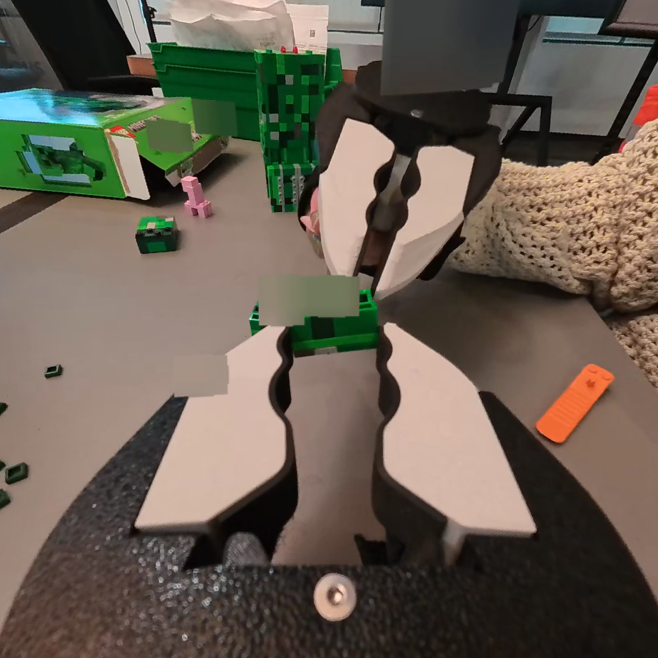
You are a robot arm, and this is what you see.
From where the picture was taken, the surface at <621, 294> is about 28 centimetres away.
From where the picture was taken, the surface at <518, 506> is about 6 centimetres away.
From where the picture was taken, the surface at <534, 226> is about 29 centimetres away.
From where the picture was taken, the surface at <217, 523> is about 6 centimetres away.
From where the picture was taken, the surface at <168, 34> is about 356 centimetres away.
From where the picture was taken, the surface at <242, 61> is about 60 centimetres away.
